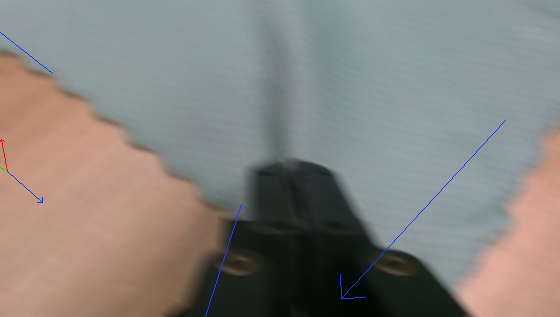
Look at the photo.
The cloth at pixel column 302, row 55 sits 139 mm from the camera.
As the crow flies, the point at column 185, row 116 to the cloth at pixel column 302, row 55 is 43 mm.
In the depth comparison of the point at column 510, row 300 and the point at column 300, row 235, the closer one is the point at column 300, row 235.
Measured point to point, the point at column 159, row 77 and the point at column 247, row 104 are 29 mm apart.
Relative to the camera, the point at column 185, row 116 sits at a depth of 127 mm.
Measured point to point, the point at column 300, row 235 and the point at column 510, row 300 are 74 mm apart.
